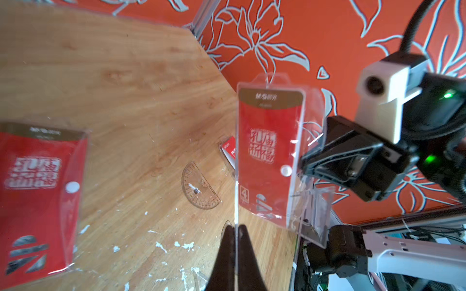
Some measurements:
The distance separating the ruler from the fingertips is 9.5 inches.
Relative to the jaws, the side-to-side position of the white snap at (71,187) is 7.9 inches left.
Right now, the red card at (270,110) is 4.7 inches from the gripper tips.
The axial distance from the jaws to the white snap at (71,187) is 3.6 inches.
